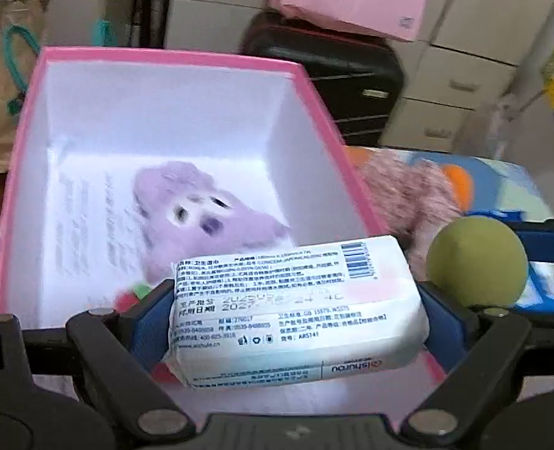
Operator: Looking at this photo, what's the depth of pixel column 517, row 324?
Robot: 9.4 centimetres
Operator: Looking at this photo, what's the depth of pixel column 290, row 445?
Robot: 5.6 centimetres
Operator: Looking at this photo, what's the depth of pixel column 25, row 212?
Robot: 24.3 centimetres
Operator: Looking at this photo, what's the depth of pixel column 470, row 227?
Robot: 15.8 centimetres
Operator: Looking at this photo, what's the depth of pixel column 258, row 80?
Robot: 35.7 centimetres
